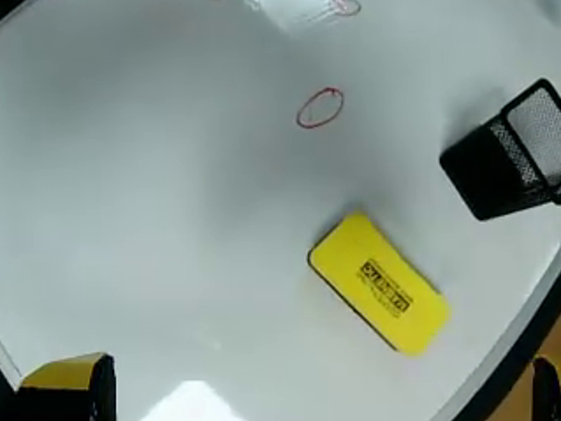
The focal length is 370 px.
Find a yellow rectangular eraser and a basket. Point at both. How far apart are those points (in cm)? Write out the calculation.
Yellow rectangular eraser: at (356, 259), depth ~ 25.6 cm
Basket: at (523, 159), depth ~ 22.2 cm
Difference in the image plane ~ 13.1 cm
Depth difference = 25.6 - 22.2 = 3.4 cm
Straight-line distance = sqrt(difference in the image plane**2 + depth difference**2) = sqrt(13.1**2 + 3.4**2) = 13.5 cm
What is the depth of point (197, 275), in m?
0.253
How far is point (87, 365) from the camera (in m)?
0.078
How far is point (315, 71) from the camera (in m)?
0.308
